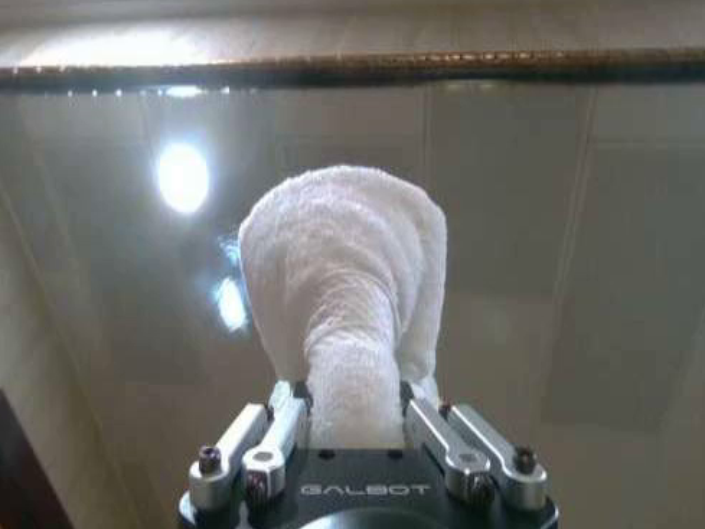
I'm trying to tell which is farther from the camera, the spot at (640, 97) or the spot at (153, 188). the spot at (153, 188)
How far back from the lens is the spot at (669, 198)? 92.9 cm
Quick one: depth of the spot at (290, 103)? 93.1 cm
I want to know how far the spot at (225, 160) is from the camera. 100.1 cm
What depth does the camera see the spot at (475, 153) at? 92.9 cm
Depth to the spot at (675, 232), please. 95.7 cm
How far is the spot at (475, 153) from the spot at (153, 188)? 71.0 cm
